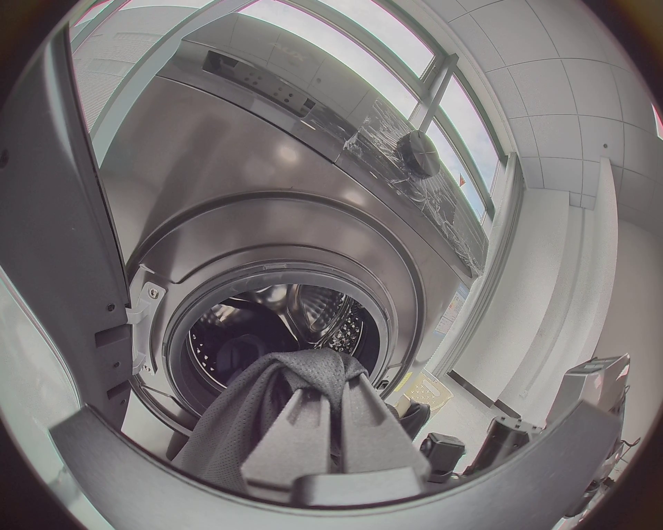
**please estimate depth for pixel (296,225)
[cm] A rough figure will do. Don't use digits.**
Seventeen centimetres

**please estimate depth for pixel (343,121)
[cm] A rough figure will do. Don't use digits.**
Fourteen centimetres

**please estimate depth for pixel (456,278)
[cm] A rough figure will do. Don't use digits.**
Twenty-eight centimetres

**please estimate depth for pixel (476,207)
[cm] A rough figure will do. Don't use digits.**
One hundred fifty-six centimetres

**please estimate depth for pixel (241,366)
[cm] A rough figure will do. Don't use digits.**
Thirty-six centimetres

